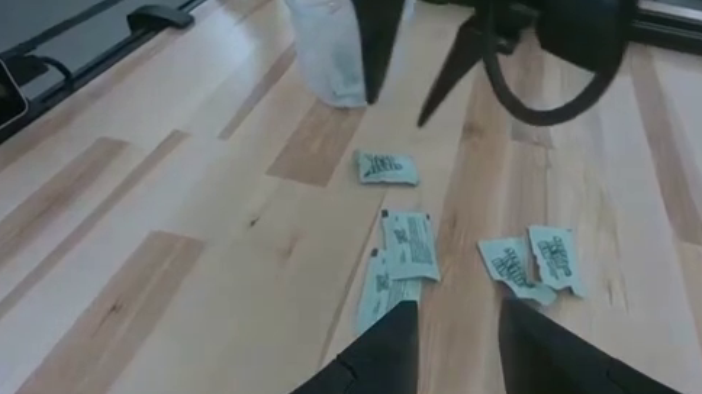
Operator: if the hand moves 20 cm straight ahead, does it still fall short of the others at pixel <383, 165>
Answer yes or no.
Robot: Yes.
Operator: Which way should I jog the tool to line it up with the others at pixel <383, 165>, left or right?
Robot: left
